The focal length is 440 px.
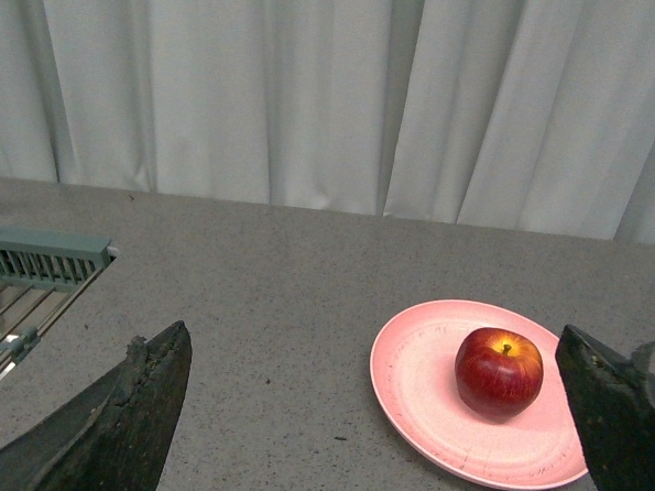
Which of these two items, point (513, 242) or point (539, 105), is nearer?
point (539, 105)

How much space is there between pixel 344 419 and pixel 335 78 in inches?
18.91

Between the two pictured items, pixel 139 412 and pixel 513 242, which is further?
pixel 513 242

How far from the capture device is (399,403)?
16.42 inches

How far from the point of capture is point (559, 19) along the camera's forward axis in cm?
57.6

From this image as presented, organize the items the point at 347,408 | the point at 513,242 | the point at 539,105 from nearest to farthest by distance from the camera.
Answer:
1. the point at 347,408
2. the point at 539,105
3. the point at 513,242

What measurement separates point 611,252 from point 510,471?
0.497 meters

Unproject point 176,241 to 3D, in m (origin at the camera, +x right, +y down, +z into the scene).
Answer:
(-0.224, -0.006, 0.654)

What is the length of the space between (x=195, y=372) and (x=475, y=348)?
27.6cm

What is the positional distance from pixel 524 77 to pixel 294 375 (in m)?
0.510

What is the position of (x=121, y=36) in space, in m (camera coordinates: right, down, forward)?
(-0.314, -0.318, 0.675)

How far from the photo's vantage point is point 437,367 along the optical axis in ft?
1.520

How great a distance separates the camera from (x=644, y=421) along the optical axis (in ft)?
0.240

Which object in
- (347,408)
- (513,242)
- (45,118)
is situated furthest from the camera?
(45,118)

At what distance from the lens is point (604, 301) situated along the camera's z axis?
0.593 meters

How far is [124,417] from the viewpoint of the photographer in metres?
0.071

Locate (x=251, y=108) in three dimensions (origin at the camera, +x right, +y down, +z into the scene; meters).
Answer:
(-0.119, -0.215, 0.695)

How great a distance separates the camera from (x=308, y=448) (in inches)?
14.88

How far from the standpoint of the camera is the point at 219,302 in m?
0.542

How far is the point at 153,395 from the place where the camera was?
0.261 feet

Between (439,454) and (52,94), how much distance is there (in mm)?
798

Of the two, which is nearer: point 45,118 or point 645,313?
point 645,313

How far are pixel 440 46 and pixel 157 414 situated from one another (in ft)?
2.095
